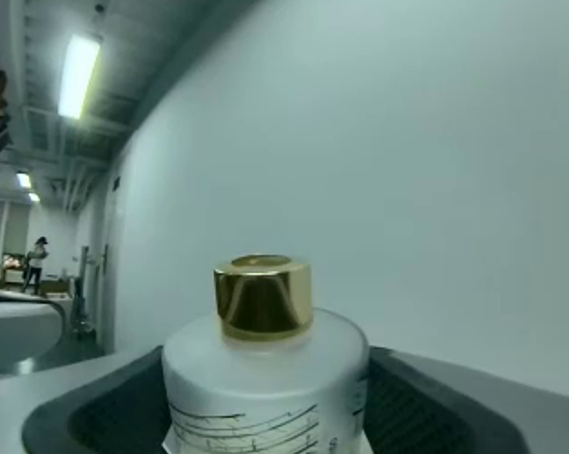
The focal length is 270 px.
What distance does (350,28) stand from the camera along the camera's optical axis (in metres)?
0.620

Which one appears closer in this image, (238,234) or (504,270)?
(504,270)

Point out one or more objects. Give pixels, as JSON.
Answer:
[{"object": "gold cap", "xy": [261, 297]}]

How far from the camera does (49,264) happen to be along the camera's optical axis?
379.3 centimetres

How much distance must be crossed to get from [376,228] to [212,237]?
0.651 metres

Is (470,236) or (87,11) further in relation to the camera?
(87,11)

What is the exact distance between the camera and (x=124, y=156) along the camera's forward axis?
250.9cm

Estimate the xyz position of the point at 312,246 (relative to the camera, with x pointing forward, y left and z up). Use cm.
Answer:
(66.2, -6.8, -4.9)

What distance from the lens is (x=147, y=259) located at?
61.14 inches

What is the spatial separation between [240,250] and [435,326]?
0.608m

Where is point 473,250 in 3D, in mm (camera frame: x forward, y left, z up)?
(407, -313, -43)

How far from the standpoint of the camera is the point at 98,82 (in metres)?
2.037

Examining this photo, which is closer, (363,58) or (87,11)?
(363,58)

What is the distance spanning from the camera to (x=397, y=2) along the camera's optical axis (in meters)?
0.518

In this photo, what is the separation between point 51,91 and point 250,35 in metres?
2.499

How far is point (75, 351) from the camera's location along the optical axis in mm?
2345

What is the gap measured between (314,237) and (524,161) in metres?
0.456

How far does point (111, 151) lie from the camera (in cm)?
326.2
